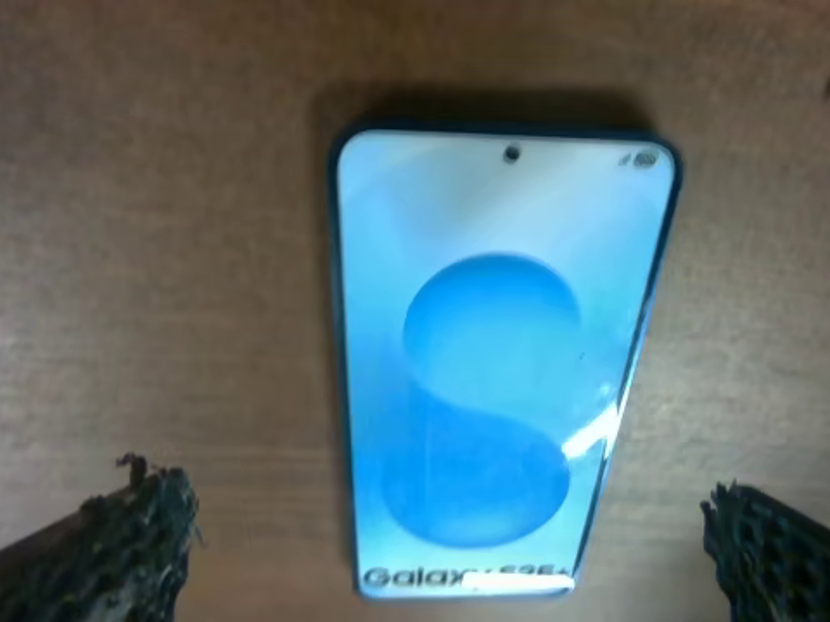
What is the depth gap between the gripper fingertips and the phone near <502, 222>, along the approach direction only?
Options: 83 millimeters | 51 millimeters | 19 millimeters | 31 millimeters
51 millimeters
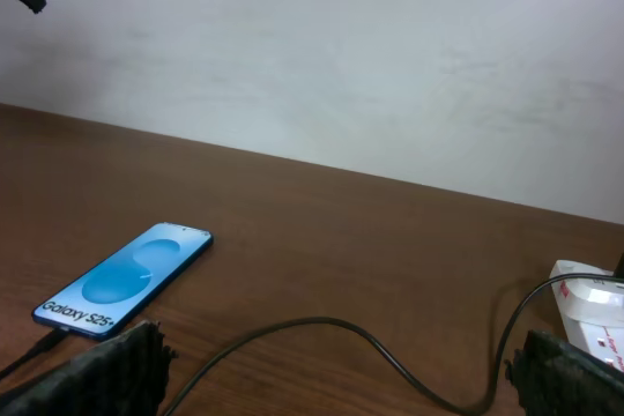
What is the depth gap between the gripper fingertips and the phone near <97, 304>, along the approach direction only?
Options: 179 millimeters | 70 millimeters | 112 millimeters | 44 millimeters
179 millimeters
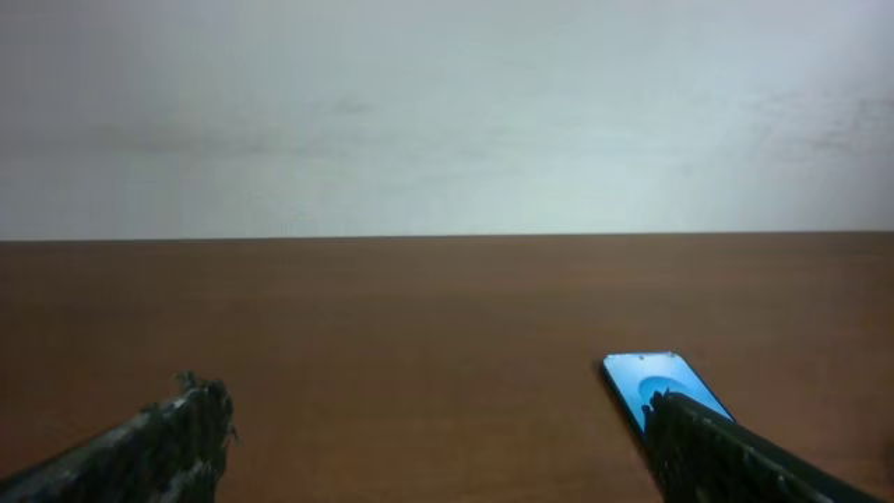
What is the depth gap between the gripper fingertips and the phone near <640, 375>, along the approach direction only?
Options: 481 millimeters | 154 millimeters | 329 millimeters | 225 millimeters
225 millimeters
